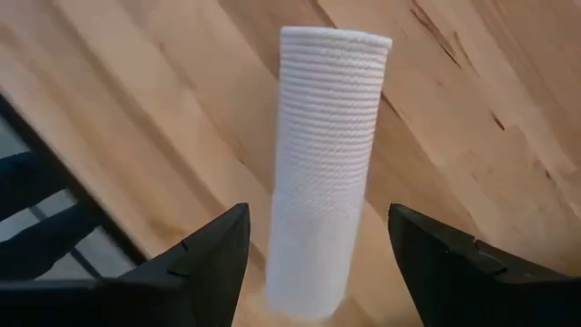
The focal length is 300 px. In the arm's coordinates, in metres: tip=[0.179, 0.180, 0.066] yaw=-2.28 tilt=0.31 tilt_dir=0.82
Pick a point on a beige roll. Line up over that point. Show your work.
Beige roll: pixel (322, 163)
Spot straight below the gripper: (344, 171)
Error right in the image ≈ -0.011 m
Error up in the image ≈ 0.004 m
Image right, in the arm's axes = (cos(yaw), sin(yaw)) = (cos(-2.28), sin(-2.28)) = (-0.651, -0.759)
Image up, in the arm's axes = (-sin(yaw), cos(yaw)) = (0.759, -0.651)
Move = error right · image right + error up · image up = -0.011 · (-0.651, -0.759) + 0.004 · (0.759, -0.651) = (0.010, 0.006) m
New position = tip + move = (0.179, 0.180) + (0.010, 0.006) = (0.189, 0.186) m
Distance to move = √(0.010² + 0.006²) = 0.012 m
Lined up to begin with (within 0.02 m)? 0.012 < 0.02, so yes
